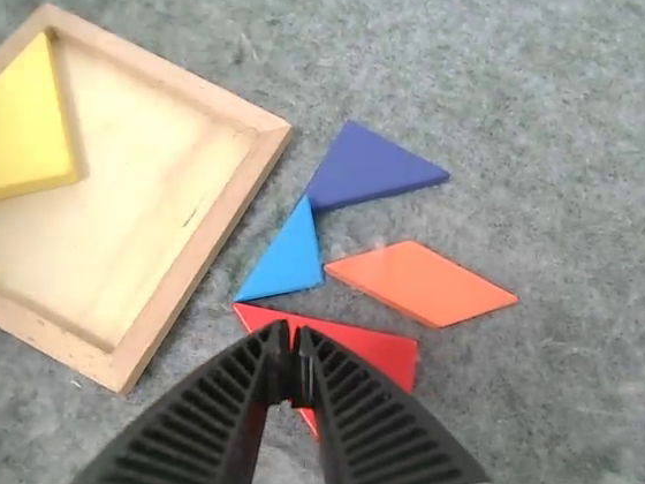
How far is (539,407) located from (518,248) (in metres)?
0.062

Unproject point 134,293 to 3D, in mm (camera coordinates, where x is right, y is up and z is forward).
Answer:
(-69, -19, 191)

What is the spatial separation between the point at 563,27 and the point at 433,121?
92 mm

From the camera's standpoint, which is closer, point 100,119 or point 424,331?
point 424,331

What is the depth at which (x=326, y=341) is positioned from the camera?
12.2 cm

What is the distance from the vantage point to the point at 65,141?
0.671 ft

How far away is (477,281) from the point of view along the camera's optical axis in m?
0.196

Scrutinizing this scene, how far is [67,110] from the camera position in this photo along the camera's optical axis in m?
0.217

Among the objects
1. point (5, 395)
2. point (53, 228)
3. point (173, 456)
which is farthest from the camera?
point (53, 228)

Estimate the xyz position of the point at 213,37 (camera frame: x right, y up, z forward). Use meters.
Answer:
(-0.049, 0.092, 0.238)

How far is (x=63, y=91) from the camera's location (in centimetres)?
22.0

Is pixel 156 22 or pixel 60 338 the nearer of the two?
pixel 60 338

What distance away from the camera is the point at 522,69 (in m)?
0.247

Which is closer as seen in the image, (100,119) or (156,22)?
(100,119)

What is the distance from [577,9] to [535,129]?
81mm

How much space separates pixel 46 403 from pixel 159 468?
0.120 metres

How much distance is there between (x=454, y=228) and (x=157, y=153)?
0.125 m

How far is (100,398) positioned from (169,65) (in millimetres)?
138

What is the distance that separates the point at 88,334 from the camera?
0.604ft

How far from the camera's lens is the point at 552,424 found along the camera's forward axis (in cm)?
18.7

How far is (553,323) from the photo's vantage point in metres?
0.201

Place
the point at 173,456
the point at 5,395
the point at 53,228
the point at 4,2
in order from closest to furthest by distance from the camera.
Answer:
the point at 173,456 < the point at 5,395 < the point at 53,228 < the point at 4,2

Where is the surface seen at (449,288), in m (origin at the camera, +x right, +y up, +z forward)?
(0.048, -0.018, 0.194)
